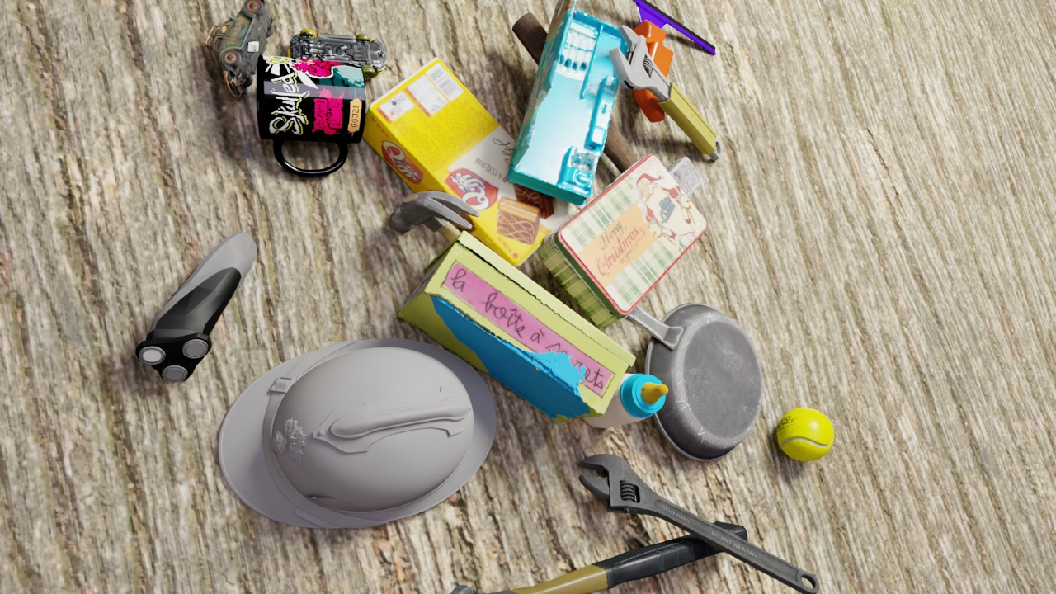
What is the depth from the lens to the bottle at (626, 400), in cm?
79.6
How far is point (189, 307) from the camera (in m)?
0.676
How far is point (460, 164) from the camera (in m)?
0.808
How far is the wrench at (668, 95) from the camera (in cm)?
92.4
